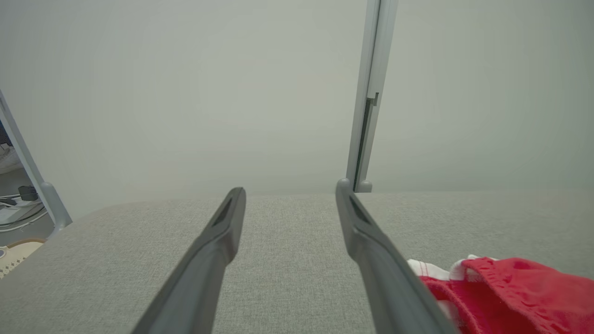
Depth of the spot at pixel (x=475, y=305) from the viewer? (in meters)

0.181

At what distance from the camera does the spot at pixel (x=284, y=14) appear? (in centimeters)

53.1

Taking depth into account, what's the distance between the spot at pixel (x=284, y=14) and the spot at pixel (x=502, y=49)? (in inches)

22.3

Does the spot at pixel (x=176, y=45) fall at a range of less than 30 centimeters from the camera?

Nope

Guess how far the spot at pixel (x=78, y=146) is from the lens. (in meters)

0.653

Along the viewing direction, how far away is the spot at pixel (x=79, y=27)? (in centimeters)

51.7

